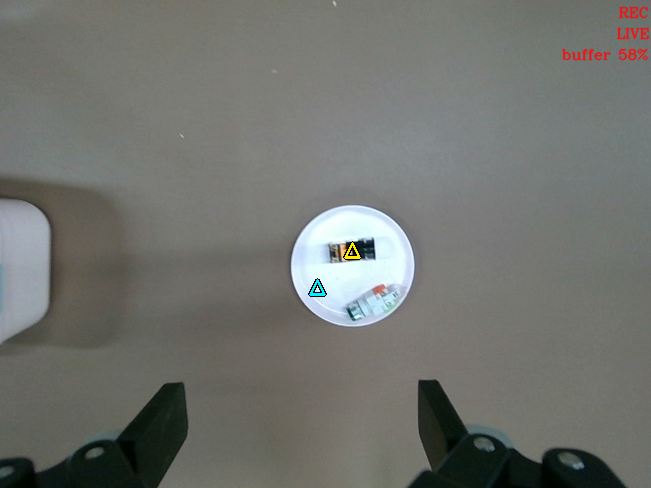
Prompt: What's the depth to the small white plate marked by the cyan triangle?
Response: approximately 24.0 inches

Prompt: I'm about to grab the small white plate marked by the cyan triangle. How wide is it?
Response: approximately 7.3 inches

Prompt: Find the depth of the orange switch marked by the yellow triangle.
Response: approximately 22.5 inches

